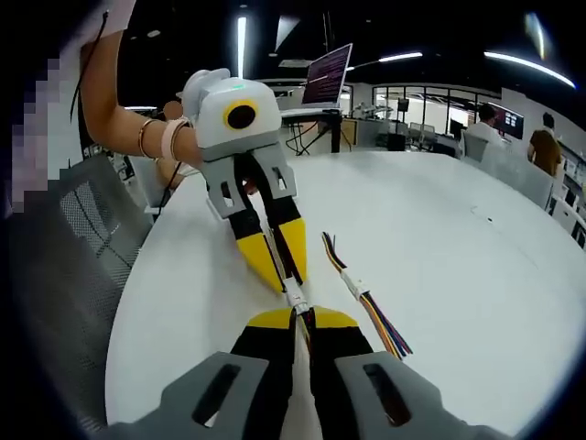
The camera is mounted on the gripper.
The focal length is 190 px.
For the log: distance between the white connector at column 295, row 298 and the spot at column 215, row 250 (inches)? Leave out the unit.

5.2

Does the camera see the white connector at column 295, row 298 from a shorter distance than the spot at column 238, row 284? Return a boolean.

true

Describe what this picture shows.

Two grippers with black and yellow fingers, one of them held by a person's hand, meet at a small white connector over a white table, with another bundle of colored wires lying nearby and an office in the background.

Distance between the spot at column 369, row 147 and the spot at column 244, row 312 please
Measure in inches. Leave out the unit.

187.1

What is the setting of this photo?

It is a large white table in an open office with people and screens in the background.

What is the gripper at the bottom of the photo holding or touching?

Its yellow-tipped jaws are closed on a small white connector with wires.

